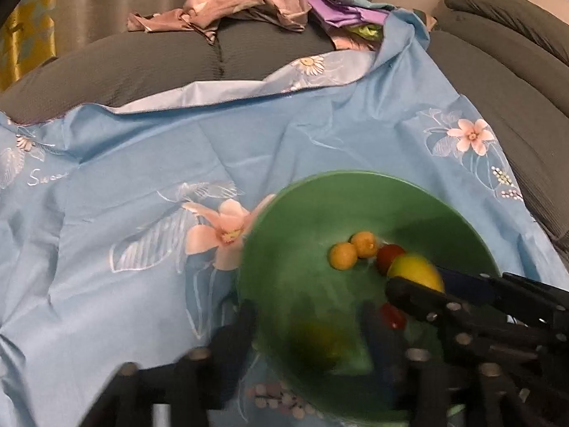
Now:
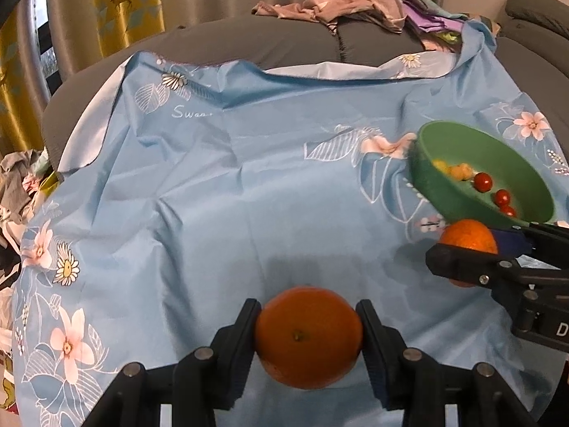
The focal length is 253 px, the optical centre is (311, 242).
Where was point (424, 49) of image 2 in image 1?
[333, 49]
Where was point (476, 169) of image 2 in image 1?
[382, 236]
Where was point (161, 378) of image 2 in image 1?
on the gripper
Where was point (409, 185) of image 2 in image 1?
hidden
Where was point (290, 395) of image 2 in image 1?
out of view
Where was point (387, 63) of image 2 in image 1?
[276, 73]
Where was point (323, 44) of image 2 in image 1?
[196, 58]
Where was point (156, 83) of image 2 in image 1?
[11, 147]
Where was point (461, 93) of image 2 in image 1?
[379, 100]
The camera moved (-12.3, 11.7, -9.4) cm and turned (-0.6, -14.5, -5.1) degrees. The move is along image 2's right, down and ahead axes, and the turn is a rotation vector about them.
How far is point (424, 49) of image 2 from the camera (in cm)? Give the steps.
In image 1: (333, 49)
Lens distortion: too large to triangulate
Estimated depth ≈ 53.4 cm
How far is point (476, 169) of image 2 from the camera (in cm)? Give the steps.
In image 1: (382, 236)
Lens distortion: too large to triangulate
Estimated depth ≈ 32.8 cm
